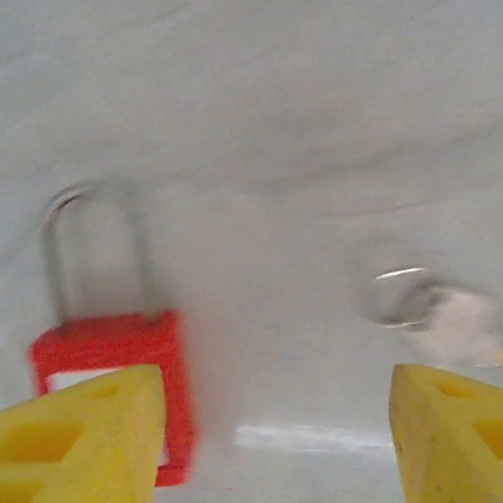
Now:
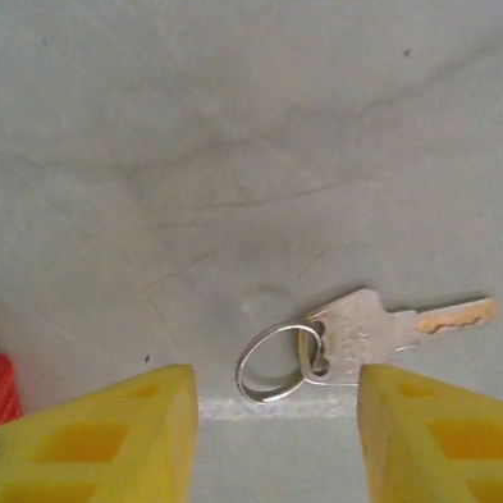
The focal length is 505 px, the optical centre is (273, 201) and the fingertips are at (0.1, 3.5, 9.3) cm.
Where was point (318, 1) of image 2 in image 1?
[412, 63]
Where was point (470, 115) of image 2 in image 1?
out of view
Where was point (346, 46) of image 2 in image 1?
[433, 97]
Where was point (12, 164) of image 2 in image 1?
[192, 177]
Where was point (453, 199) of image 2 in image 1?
out of view
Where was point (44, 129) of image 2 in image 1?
[214, 153]
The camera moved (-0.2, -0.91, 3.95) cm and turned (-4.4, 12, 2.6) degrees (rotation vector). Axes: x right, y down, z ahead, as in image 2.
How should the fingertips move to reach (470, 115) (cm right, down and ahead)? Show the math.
Same point in image 1: out of view, so can't triangulate
Depth by eye ≈ 11.7 cm
Right of the camera = (x - centre x) * depth / focal length = (470 - 273) * 11.7 / 505 = 4.6 cm
Down from the camera = (y - centre y) * depth / focal length = (115 - 201) * 11.7 / 505 = -2.0 cm
Offset = (right, down, depth) - fingertips = (4.6, -2.0, 11.7) - (0.1, 3.5, 9.3) = (4.5, -5.5, 2.4) cm
Would the fingertips close on that exact spot? no
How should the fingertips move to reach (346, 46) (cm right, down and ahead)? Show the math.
Same point in image 1: (433, 97)
Lens distortion: small
Corrected for the turn = (433, 97) rotated by (4.4, -12, -2.6) degrees = (319, 56)
Parallax in x = 319 - 346 = -27 px
Pixels from centre = 319 - 273 = 46 px
Depth = (focal length * move right - pixels from centre * move ahead) / parallax = (505 * (-0.2) - 46 * 3.95) / (-27) = (-101 - 181.7) / (-27) = -282.7 / (-27) = 10.5 cm
Right of the camera = (x - centre x) * depth / focal length = (346 - 273) * 10.5 / 505 = 1.5 cm
Down from the camera = (y - centre y) * depth / focal length = (46 - 201) * 10.5 / 505 = -3.2 cm
Offset = (right, down, depth) - fingertips = (1.5, -3.2, 10.5) - (0.1, 3.5, 9.3) = (1.4, -6.7, 1.2) cm
Would the fingertips close on that exact spot? no
